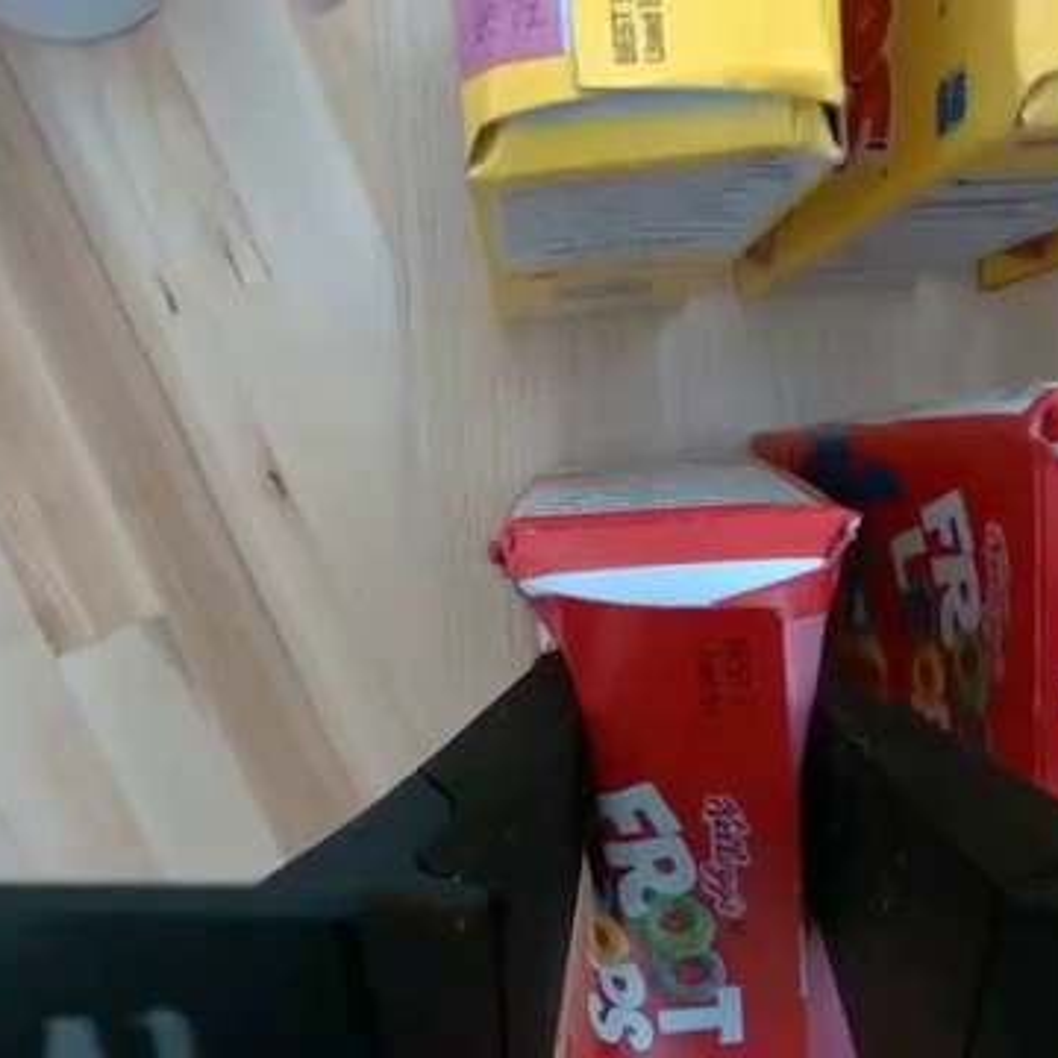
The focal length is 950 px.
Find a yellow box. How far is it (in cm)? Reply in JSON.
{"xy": [650, 104], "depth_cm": 9.3}
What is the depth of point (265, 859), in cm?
36.4
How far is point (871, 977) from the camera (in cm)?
8.3
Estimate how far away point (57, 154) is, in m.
0.336
